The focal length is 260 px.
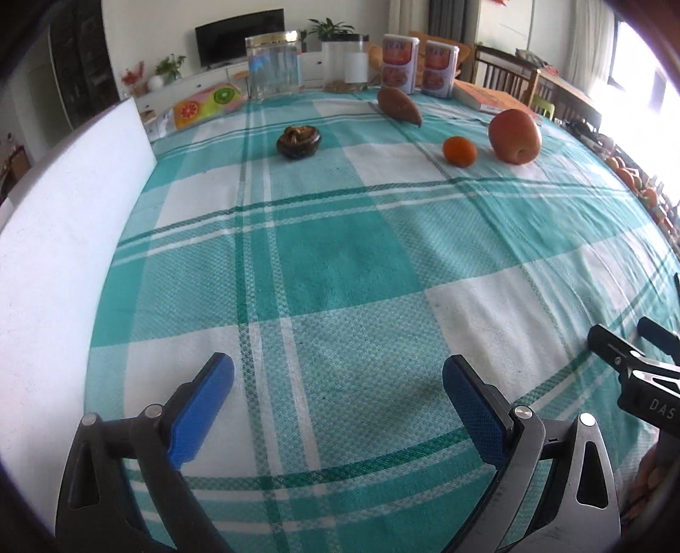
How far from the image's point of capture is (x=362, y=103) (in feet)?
1.075

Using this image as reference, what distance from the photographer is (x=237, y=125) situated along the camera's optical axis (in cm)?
29.2

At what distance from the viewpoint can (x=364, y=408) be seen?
10.6 centimetres

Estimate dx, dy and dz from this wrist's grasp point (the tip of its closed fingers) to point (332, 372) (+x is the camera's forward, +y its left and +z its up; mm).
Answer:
(-15, 2, -7)

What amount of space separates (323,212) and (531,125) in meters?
0.261

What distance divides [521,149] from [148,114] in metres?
2.806

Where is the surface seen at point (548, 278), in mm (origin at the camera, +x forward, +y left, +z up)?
(143, -152, 2)

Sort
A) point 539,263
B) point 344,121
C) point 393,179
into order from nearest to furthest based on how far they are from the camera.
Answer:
point 539,263, point 393,179, point 344,121

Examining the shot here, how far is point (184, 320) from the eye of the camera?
0.129 metres

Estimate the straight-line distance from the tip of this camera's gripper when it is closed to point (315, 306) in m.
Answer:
0.025

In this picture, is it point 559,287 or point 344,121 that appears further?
point 344,121

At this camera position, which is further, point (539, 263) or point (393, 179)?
point (393, 179)

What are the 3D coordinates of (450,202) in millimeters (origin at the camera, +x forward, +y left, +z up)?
(185, -89, 62)

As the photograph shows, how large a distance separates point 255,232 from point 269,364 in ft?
0.300

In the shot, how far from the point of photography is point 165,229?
0.571ft

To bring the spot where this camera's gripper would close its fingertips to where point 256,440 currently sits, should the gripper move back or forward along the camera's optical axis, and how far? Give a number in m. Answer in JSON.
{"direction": "back", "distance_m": 0.034}

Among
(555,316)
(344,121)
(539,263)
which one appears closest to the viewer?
(555,316)

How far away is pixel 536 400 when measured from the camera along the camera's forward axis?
0.098 m

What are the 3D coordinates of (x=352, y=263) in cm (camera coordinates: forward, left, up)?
(15.1, -0.9, 1.1)

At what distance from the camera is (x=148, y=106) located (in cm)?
166.1

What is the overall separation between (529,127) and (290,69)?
35.3cm

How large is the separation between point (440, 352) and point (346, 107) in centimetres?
34.8

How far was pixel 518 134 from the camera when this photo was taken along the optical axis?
0.202 m

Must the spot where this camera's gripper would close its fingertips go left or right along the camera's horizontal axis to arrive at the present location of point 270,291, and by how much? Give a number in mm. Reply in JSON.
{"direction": "left", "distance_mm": 36}

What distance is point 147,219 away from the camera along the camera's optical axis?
0.183m

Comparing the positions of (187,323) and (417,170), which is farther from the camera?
(417,170)

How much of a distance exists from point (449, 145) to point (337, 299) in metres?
0.190
